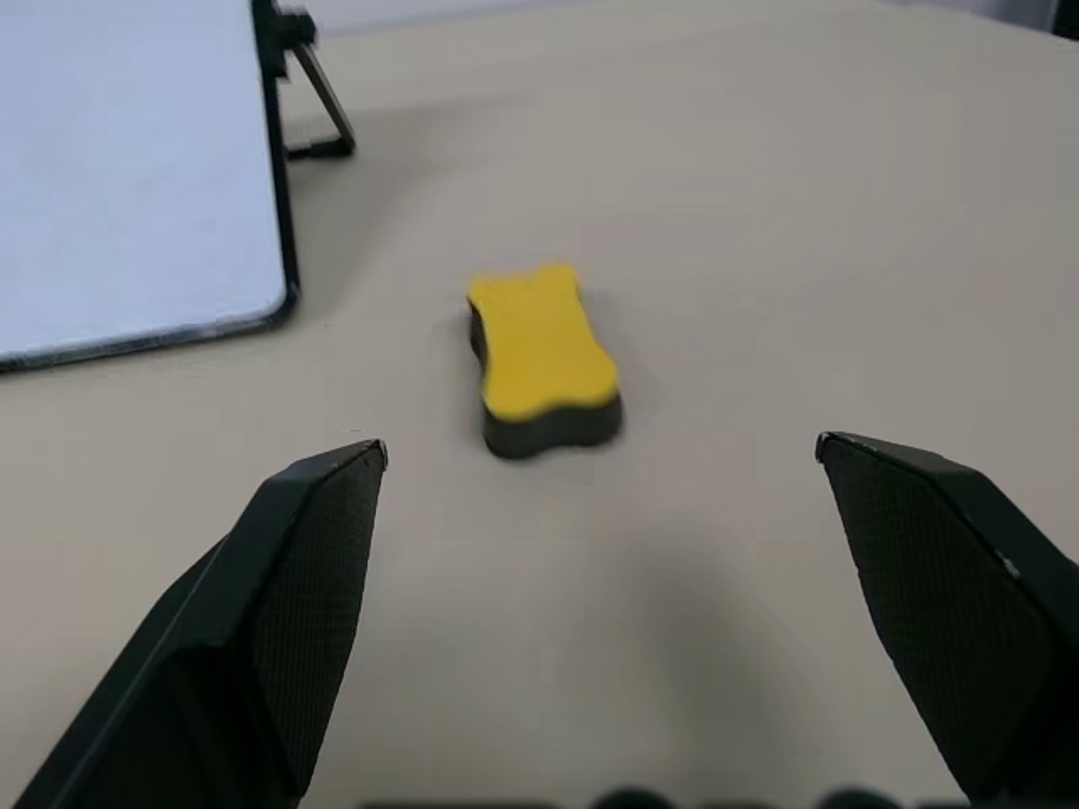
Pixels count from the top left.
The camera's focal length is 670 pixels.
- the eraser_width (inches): 1.3
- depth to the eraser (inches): 6.8
